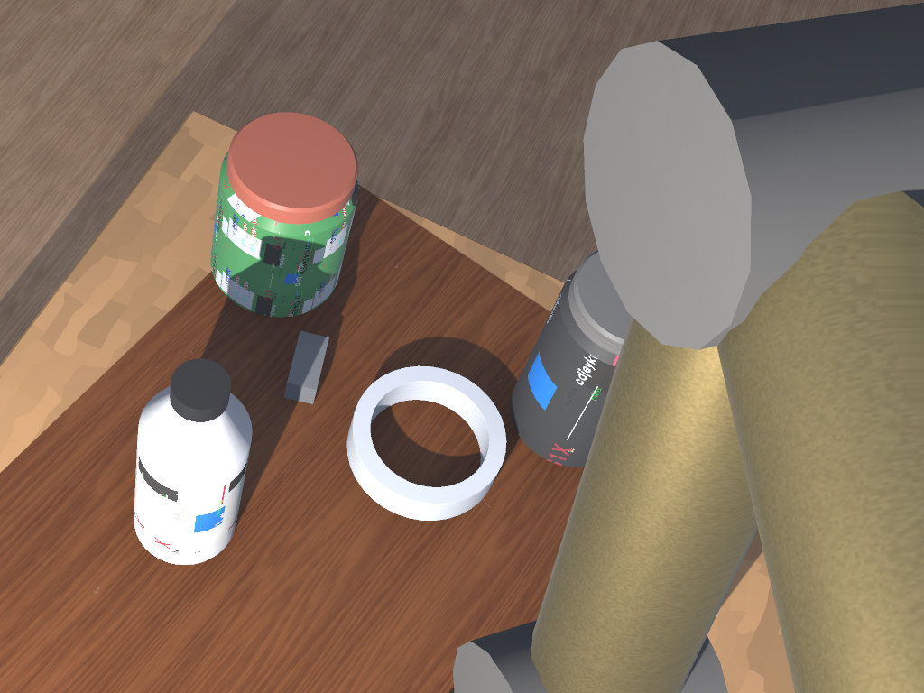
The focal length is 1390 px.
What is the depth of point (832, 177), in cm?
35.1
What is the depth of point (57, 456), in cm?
83.1
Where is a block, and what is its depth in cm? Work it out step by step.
Position in the image: (306, 367)
Edges: (298, 400), (314, 334)
Span in the image = √((314 - 298)² + (400 - 334)²) = 68 px
True span ≈ 4.4 cm
Depth = focal length · true span / span in the image = 1390 · 4.4 / 68 = 89.9 cm
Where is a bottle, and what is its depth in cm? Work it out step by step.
Position in the image: (190, 465)
Edges: (137, 454), (246, 469)
Span in the image = √((246 - 137)² + (469 - 454)²) = 110 px
True span ≈ 5.8 cm
Depth = focal length · true span / span in the image = 1390 · 5.8 / 110 = 73.3 cm
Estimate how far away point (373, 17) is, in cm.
227.5
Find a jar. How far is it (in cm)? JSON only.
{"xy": [283, 213], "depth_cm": 82.6}
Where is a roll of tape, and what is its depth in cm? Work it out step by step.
Position in the image: (448, 396)
Edges: (355, 408), (495, 478)
Span in the image = √((495 - 355)² + (478 - 408)²) = 157 px
True span ≈ 9.7 cm
Depth = focal length · true span / span in the image = 1390 · 9.7 / 157 = 85.9 cm
